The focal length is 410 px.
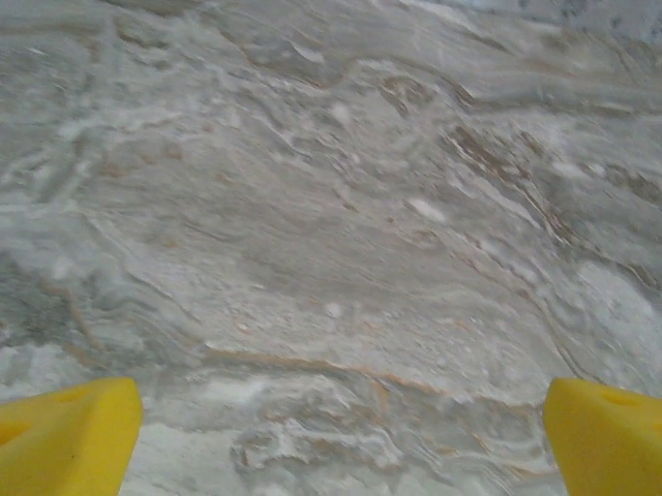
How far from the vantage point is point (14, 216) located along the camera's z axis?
26.3 centimetres

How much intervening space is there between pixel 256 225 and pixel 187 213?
0.05 metres

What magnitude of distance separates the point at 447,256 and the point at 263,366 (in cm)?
15.9

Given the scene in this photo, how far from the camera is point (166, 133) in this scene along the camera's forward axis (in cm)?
30.7

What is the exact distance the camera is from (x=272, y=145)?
1.054 ft

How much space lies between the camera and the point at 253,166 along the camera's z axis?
31.1cm

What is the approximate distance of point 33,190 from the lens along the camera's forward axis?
10.70 inches

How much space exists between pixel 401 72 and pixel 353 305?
0.23 metres

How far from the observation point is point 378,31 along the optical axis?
15.49 inches

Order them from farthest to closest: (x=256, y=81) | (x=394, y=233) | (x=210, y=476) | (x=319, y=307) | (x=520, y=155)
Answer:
(x=520, y=155) > (x=256, y=81) > (x=394, y=233) > (x=319, y=307) > (x=210, y=476)

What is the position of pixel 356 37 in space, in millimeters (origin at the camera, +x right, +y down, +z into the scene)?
(19, -201, 385)

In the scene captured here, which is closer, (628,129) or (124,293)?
(124,293)

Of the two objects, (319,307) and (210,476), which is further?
(319,307)

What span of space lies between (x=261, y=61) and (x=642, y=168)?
37.6cm

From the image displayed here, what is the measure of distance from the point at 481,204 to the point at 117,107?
29.9 cm

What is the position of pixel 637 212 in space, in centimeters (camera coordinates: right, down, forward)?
(27.7, -3.3, 36.9)

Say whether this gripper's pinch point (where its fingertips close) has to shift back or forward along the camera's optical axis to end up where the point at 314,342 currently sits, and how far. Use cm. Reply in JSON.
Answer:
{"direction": "forward", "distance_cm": 17.7}

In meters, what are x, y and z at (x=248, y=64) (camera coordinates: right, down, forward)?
(-0.075, -0.158, 0.347)

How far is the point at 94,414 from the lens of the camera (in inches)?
3.05

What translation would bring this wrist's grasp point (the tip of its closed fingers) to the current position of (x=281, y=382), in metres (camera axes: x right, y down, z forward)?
(-0.036, 0.050, 0.163)

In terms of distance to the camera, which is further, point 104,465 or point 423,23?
point 423,23

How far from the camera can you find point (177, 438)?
23.4cm

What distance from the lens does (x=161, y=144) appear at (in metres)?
0.30

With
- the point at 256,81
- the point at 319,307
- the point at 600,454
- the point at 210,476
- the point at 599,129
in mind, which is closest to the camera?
the point at 600,454

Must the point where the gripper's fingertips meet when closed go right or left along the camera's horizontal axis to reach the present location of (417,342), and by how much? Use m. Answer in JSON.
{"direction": "right", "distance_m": 0.055}

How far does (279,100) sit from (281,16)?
0.332ft

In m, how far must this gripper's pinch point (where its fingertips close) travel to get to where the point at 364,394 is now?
0.18
